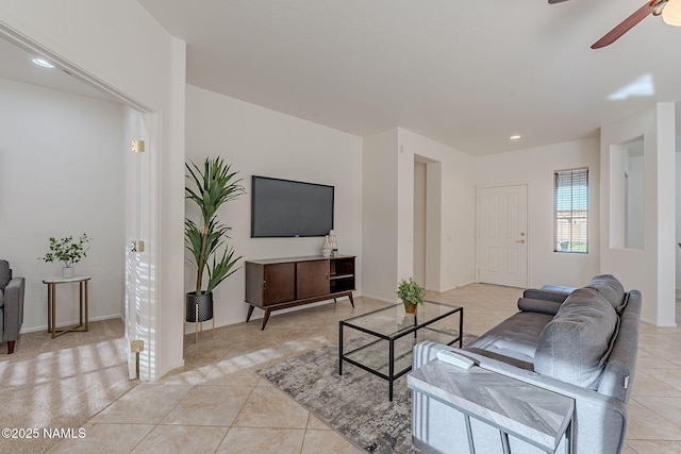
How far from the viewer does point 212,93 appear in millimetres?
3447

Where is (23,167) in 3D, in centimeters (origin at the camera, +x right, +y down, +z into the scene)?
(-331, -62, 321)

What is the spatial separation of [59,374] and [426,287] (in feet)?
16.8

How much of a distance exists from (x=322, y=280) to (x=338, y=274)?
1.23 feet

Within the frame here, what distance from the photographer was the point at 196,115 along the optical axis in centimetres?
332

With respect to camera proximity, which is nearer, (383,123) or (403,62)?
(403,62)

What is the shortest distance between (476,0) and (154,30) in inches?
90.4

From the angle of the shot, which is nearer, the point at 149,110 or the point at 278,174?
the point at 149,110

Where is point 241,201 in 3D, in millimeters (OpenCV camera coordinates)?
(-1189, -305, 3670)

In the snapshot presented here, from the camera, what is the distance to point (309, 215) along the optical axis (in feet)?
14.3

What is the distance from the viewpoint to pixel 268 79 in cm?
316

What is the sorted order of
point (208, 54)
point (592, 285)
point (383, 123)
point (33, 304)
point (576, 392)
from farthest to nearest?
point (383, 123)
point (33, 304)
point (208, 54)
point (592, 285)
point (576, 392)

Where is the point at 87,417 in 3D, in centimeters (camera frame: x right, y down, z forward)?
(-151, 114, 183)

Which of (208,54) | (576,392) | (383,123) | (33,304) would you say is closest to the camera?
(576,392)

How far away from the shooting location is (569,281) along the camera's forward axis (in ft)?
17.5

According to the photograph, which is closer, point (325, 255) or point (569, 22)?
point (569, 22)

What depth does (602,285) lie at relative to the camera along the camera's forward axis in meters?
2.06

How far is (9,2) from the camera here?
4.17 feet

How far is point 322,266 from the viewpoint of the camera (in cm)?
400

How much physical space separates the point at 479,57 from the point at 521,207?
4.04 metres

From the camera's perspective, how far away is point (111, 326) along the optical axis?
3461mm

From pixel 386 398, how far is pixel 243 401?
951mm

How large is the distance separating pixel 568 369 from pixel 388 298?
3.58 meters
